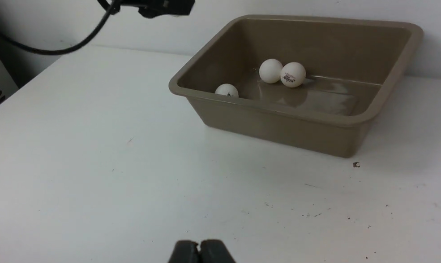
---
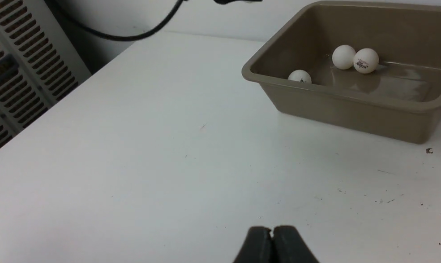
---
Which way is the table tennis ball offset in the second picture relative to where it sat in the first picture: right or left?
right
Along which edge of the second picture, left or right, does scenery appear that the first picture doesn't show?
left
